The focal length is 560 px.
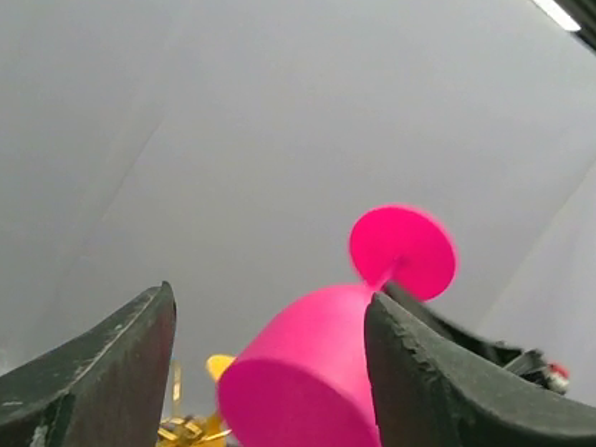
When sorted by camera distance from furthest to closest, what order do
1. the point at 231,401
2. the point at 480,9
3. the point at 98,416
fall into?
the point at 480,9
the point at 231,401
the point at 98,416

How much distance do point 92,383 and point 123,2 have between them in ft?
2.566

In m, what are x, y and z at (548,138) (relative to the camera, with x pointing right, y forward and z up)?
(0.472, 1.078, 0.161)

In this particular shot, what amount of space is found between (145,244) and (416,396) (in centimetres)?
85.3

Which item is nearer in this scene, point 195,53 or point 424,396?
point 424,396

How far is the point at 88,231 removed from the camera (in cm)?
86.3

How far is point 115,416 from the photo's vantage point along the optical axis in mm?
96

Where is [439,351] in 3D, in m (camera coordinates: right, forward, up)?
(0.025, 0.099, -0.022)

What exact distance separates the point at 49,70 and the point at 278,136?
35.6cm

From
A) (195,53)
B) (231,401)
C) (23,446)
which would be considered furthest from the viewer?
(195,53)

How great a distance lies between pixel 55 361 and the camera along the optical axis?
91 mm

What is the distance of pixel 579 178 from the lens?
113.4cm

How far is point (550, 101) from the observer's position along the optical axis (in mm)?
1050

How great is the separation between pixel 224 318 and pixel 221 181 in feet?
0.841

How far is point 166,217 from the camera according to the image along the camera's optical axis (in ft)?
2.953

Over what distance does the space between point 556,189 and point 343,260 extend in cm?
45.7

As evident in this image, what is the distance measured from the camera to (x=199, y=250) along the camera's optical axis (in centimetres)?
94.0

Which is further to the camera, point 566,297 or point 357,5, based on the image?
point 566,297

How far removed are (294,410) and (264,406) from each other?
0.015 meters

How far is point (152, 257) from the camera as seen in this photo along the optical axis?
0.915 metres

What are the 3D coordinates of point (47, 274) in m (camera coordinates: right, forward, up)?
(-0.393, 0.863, -0.080)

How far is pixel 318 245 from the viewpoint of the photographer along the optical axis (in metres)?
1.014

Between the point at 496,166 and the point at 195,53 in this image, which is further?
the point at 496,166
